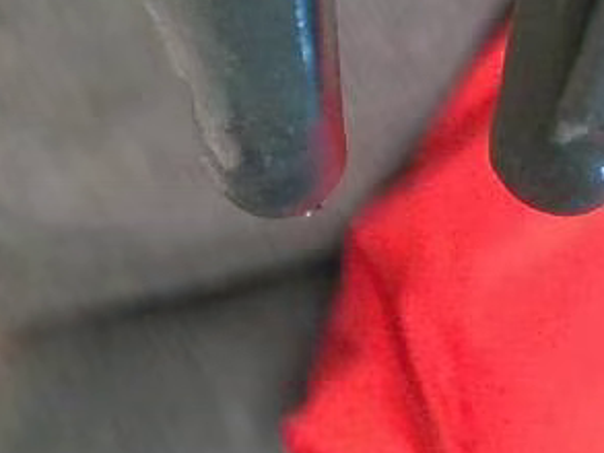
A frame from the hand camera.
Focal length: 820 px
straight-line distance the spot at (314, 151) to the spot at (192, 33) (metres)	0.025
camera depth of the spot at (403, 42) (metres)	0.306
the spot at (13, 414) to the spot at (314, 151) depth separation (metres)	0.318
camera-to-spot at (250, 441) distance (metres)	0.372
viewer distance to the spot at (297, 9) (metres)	0.066
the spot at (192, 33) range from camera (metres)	0.068
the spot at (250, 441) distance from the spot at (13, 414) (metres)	0.118
